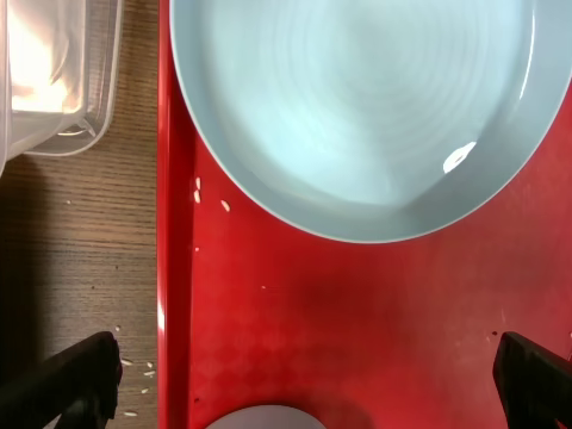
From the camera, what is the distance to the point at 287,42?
0.573 ft

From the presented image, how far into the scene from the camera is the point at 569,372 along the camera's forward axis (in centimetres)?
6.8

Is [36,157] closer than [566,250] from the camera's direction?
Yes

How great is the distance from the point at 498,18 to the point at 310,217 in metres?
0.135

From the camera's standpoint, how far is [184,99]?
0.561 ft

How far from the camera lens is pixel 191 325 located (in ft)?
0.702

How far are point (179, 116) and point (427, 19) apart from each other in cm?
12.5

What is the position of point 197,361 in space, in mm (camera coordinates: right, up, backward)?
(-50, -83, -222)

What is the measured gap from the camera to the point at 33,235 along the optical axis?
0.622 feet

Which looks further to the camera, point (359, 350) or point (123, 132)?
point (359, 350)

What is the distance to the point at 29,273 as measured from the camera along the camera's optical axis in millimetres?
195

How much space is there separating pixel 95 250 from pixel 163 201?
0.164ft

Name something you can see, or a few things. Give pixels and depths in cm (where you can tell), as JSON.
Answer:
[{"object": "clear tub", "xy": [0, 107]}, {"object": "plate", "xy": [375, 107], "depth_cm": 19.0}]

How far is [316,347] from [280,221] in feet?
0.277

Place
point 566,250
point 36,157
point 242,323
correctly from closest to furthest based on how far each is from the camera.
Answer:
point 36,157
point 242,323
point 566,250

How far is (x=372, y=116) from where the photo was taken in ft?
0.628

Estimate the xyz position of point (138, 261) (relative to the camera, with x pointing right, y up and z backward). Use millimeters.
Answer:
(-75, -24, -202)

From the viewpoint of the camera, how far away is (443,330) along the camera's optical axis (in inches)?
9.61
